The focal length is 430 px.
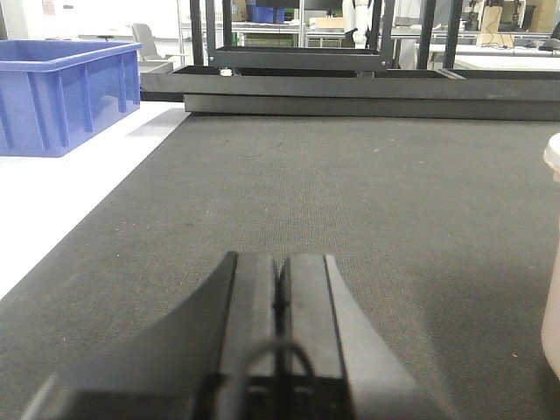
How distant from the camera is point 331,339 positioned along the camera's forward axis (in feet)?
0.261

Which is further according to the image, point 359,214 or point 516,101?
point 516,101

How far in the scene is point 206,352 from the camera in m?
0.071

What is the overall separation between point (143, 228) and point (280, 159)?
11.16 inches

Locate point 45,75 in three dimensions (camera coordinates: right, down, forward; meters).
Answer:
(-0.361, -0.186, 0.704)

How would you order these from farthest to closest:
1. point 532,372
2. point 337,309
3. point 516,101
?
point 516,101 > point 532,372 > point 337,309

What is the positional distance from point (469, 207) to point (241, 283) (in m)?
0.491

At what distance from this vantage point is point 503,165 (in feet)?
2.159

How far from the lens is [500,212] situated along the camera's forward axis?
1.670 feet

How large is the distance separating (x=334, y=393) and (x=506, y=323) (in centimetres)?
32.0

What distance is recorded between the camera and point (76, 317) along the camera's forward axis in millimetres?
336

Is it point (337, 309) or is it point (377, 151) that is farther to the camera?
point (377, 151)

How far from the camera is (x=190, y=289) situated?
0.363m

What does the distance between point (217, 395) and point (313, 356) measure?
0.061 ft

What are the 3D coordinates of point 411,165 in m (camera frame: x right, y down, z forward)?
(0.218, -0.039, 0.666)

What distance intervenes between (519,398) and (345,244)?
0.204 metres

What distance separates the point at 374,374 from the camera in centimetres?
7.0

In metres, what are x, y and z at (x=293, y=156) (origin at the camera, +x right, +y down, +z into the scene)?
(0.040, -0.058, 0.713)

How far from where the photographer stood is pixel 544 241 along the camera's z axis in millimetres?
441

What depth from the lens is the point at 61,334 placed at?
0.317 meters

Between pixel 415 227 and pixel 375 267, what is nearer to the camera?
pixel 375 267

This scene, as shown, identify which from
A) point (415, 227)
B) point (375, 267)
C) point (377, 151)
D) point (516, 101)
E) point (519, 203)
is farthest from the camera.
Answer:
point (516, 101)
